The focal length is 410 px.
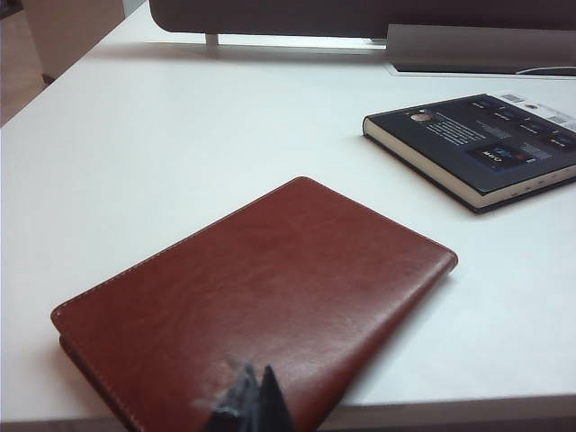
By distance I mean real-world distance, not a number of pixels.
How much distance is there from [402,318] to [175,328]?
13.2 cm

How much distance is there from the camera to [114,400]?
0.195m

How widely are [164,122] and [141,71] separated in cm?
20.1

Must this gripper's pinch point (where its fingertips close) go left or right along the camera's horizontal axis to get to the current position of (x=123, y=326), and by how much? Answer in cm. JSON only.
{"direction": "left", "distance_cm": 8.5}

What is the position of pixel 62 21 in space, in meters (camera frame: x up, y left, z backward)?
(1.013, 1.204, -2.113)

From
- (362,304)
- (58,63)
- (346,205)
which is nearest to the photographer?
(362,304)

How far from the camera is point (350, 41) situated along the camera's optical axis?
82.6 cm

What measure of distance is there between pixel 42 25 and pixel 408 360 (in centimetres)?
261.7

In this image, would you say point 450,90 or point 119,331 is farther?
point 450,90

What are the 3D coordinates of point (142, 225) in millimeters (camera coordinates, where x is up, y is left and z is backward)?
(-7, 125, -334)

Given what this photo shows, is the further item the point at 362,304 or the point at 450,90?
the point at 450,90

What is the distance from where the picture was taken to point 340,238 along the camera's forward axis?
11.63 inches

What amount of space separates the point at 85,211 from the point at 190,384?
210 mm

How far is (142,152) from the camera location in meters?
0.431

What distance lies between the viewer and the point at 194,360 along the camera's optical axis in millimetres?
211

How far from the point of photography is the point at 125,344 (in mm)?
217

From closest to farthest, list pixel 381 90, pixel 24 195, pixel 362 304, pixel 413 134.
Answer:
pixel 362 304
pixel 24 195
pixel 413 134
pixel 381 90

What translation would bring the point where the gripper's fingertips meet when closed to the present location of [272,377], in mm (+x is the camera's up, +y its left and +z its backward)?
(-41, 2, -107)

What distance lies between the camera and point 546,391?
23.0 cm

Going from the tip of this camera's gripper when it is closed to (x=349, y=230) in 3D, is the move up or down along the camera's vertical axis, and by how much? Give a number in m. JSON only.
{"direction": "up", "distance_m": 0.028}

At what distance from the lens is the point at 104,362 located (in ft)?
0.684

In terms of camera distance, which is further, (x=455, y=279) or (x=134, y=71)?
(x=134, y=71)

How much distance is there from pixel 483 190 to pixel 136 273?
286 millimetres

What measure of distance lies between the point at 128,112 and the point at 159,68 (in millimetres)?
171

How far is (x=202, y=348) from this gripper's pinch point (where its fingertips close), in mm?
132

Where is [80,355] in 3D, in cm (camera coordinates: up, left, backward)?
(-7.2, 11.1, -21.2)

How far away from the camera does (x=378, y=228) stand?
306mm
